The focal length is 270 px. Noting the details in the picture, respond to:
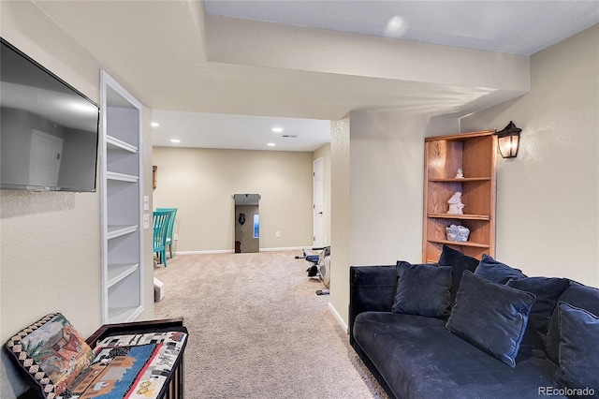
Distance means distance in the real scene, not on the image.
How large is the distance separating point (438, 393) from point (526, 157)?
2.00m

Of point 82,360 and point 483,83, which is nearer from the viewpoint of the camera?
point 82,360

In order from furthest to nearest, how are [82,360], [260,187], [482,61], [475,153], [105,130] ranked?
[260,187] → [475,153] → [482,61] → [105,130] → [82,360]

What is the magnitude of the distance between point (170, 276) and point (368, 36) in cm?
426

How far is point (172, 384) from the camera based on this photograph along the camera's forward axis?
50.7 inches

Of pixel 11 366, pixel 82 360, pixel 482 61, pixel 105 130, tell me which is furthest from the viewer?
pixel 482 61

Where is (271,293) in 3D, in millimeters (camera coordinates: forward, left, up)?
(3582, 369, -1257)

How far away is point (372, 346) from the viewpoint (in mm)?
1684

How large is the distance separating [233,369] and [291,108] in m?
2.24

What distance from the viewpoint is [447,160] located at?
279 cm

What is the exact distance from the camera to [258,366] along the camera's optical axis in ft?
6.81

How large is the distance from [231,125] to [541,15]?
3562 mm

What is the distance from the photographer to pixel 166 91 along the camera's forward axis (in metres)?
2.10

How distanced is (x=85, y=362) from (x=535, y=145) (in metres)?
3.20

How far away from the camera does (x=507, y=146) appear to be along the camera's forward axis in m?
2.29

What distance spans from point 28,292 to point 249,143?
4.66m

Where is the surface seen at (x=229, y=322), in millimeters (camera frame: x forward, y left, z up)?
(2773, 722, -1274)

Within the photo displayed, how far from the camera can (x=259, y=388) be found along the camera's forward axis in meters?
1.84

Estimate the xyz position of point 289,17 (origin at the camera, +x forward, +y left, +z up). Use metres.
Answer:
(1.68, 0.06, 1.14)

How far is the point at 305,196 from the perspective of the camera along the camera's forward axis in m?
6.48

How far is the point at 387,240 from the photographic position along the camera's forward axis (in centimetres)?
269

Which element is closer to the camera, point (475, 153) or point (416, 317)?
point (416, 317)
